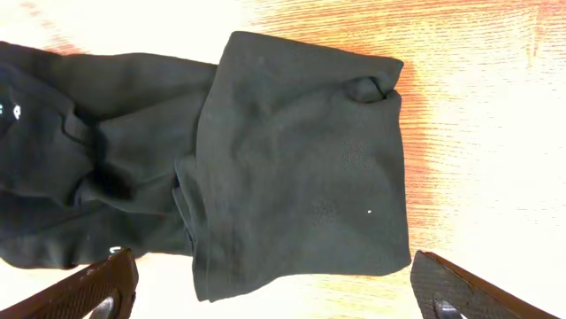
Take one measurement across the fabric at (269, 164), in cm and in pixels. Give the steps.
Real size ≈ 23.3 cm
Edge pixels: (65, 173), (402, 159)
Size in pixels = √((402 - 65)² + (173 - 159)²) = 337 px
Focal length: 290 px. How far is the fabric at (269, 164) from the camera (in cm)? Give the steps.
Distance = focal length × real size / size in pixels = 290 × 23.3 / 337 = 20.1 cm
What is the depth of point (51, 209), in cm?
23.8
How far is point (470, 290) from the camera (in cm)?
6.8
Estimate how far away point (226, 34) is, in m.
0.222
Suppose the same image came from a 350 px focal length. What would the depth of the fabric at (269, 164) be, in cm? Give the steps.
Distance = focal length × real size / size in pixels = 350 × 23.3 / 337 = 24.2 cm
